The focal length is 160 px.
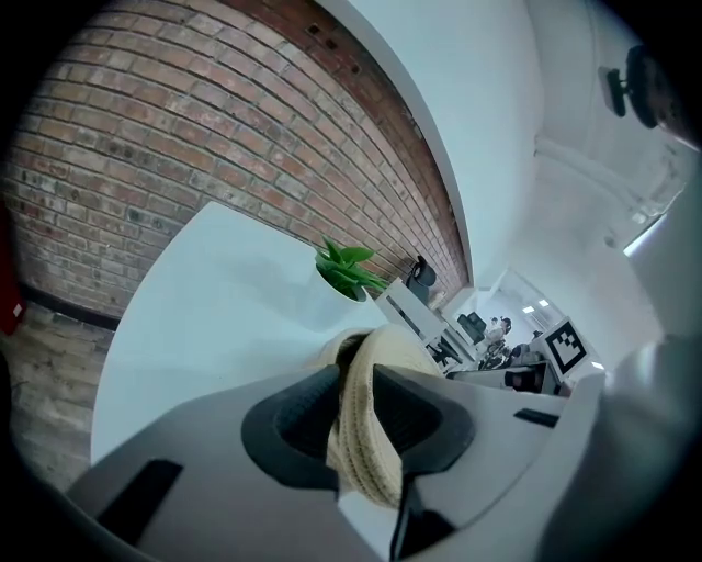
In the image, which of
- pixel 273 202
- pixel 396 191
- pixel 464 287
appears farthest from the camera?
pixel 464 287

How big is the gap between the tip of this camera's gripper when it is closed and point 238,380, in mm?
149

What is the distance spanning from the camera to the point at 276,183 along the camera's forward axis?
0.484m

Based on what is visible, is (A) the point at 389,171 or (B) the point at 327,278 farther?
(A) the point at 389,171

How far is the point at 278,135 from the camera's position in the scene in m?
0.387

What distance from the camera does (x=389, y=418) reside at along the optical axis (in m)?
0.084

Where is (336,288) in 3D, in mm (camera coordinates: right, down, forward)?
(-29, 9, 276)

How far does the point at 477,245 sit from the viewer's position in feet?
4.464

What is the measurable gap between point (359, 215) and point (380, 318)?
47.9cm

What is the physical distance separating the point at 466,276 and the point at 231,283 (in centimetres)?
283.2

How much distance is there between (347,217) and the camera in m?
0.713

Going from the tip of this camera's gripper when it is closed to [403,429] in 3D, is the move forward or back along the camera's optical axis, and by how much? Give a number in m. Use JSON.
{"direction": "back", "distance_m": 0.038}

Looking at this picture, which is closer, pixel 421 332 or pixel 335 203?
pixel 335 203

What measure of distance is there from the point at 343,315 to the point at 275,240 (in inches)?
14.67

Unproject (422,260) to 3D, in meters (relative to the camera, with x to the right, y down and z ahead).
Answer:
(0.460, -0.148, 1.049)

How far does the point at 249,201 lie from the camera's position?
472 millimetres

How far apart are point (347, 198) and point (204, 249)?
22.10 inches

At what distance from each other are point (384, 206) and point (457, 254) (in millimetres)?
1276

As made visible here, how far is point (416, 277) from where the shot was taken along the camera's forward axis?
102.1 centimetres

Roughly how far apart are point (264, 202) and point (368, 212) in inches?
17.82

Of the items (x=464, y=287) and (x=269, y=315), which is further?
(x=464, y=287)

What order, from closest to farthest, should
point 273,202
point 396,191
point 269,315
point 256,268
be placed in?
point 269,315
point 256,268
point 273,202
point 396,191

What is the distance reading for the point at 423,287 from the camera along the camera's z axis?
121.7 centimetres

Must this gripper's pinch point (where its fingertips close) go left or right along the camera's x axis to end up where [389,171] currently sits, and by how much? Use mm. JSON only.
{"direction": "right", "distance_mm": 156}

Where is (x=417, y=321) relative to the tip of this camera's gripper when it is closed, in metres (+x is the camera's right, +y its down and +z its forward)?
(0.315, 0.141, 0.689)

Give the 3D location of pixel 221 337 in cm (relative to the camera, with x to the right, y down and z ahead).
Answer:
(-16.2, 6.7, 16.6)

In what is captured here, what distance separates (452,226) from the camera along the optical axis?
120.5 cm
